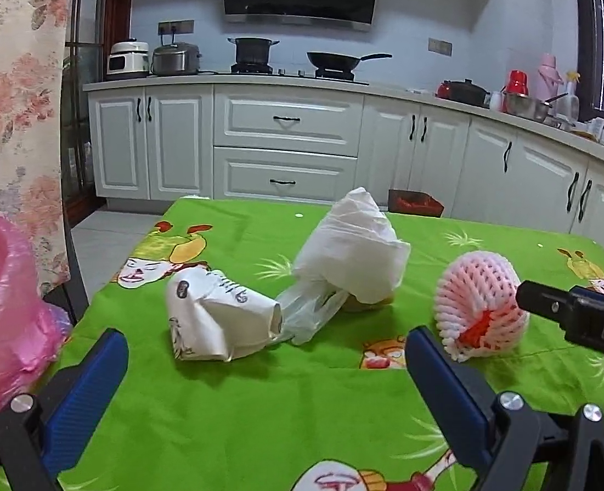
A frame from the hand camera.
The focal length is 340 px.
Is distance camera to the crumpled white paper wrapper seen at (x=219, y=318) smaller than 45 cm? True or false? true
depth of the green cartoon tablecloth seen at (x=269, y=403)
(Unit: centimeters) 19.5 cm
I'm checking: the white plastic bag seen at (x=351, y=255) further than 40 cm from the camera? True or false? false
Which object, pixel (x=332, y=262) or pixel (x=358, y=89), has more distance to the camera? pixel (x=358, y=89)
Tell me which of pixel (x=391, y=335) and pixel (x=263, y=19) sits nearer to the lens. pixel (x=391, y=335)
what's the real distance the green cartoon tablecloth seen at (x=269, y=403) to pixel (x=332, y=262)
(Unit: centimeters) 10.6 cm
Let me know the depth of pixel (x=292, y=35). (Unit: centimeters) 182.7 cm
